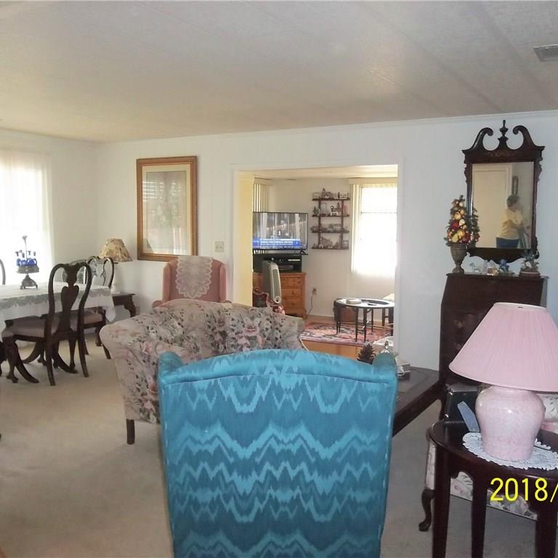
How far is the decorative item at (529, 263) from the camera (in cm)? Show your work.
Edges: (530, 251), (530, 276)
Actual size: about 20.6 cm
Size in pixels = 276 - 251 = 25 px
Focal length: about 580 px
Distance from the camera = focal length * actual size / size in pixels = 580 * 20.6 / 25 = 477.9 cm
